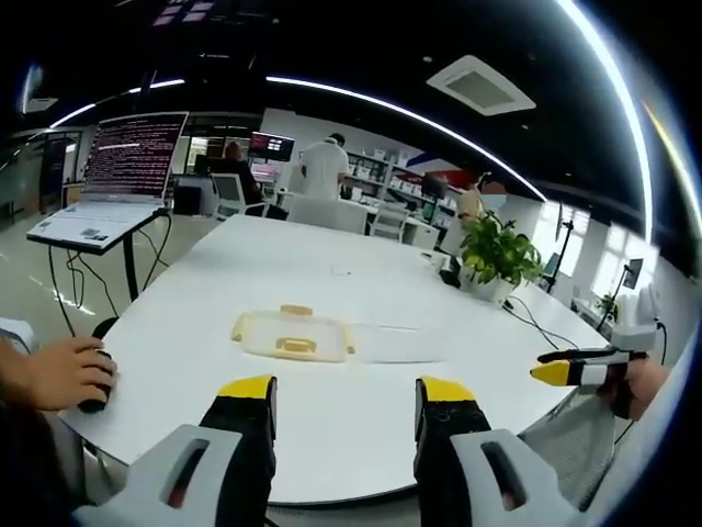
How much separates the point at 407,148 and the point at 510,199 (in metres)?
3.52

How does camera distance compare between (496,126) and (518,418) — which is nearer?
(518,418)

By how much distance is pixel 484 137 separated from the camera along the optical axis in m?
3.56

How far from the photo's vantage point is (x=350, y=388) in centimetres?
30.6

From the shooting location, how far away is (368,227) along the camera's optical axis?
10.927 feet

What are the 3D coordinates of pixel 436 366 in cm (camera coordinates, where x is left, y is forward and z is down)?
(-16.8, 39.0, 17.7)

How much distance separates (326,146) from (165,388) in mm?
2724

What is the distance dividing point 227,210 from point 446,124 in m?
4.26

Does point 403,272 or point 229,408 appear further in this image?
point 403,272

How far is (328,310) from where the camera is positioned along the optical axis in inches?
19.43

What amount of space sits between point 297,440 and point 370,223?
3.27 meters

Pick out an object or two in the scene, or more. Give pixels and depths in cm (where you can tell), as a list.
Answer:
- potted plant (497, 259): 74.0 cm
- stand (131, 261)
- white table (362, 417): 26.0 cm
- clear plastic container (292, 335)

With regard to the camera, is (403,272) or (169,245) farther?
(169,245)

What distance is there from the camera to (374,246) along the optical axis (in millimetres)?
1137

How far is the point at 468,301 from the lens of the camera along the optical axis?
75.3 cm

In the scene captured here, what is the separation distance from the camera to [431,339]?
47.4 centimetres

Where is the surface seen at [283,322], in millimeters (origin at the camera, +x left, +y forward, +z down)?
(116, 409, 92)

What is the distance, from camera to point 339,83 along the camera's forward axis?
10.041 feet
